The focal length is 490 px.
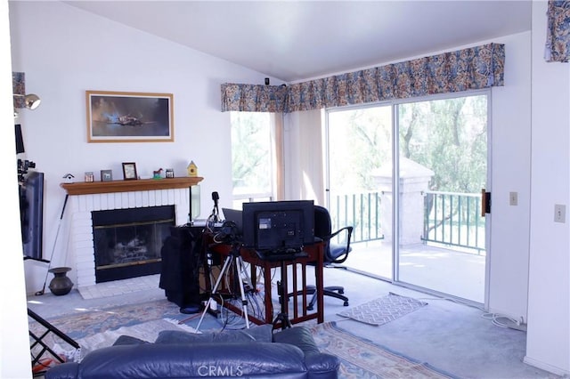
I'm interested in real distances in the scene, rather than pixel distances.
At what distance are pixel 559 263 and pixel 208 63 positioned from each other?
4532 mm

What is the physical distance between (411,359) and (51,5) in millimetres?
4915

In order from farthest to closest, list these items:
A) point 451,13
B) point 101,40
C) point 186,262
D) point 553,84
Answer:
point 101,40 → point 186,262 → point 451,13 → point 553,84

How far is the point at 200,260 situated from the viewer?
458 centimetres

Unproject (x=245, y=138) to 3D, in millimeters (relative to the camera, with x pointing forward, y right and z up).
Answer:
(6574, -532, 687)

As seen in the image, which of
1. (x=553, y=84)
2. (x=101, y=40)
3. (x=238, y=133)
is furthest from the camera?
(x=238, y=133)

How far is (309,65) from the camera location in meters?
5.74

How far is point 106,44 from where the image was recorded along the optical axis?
5.50m

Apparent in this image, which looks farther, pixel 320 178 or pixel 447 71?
pixel 320 178

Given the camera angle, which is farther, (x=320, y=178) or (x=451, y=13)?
(x=320, y=178)

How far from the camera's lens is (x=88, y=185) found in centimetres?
529

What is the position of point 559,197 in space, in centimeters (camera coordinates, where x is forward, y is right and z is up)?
(308, 173, -5)

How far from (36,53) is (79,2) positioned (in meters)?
0.70

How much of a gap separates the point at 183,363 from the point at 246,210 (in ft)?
7.02

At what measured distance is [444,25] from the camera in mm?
4043

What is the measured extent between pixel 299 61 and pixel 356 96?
0.82 m

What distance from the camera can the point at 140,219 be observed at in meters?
5.83

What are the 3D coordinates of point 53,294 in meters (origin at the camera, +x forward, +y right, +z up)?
(5.14, -2.43, -1.11)

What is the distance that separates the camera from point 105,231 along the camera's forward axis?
5.65 metres

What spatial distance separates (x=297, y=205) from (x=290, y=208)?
5cm

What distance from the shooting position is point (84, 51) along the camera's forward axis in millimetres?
5383

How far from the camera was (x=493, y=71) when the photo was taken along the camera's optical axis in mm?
4031

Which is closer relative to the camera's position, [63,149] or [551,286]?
[551,286]
